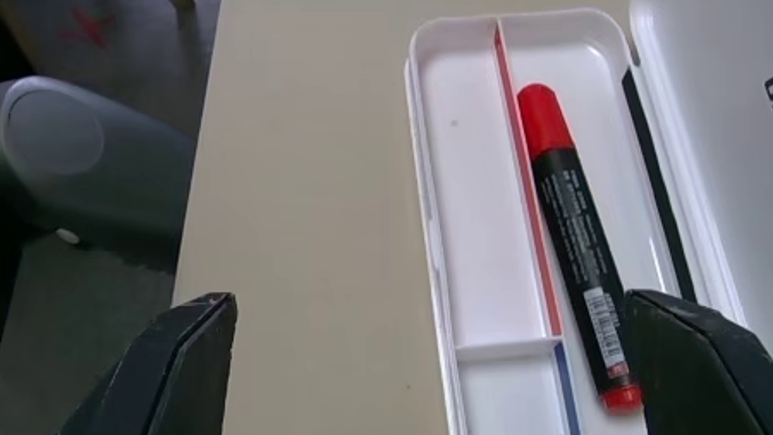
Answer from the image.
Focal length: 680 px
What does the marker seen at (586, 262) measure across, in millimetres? 17 mm.
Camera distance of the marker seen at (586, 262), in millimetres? 227 mm.
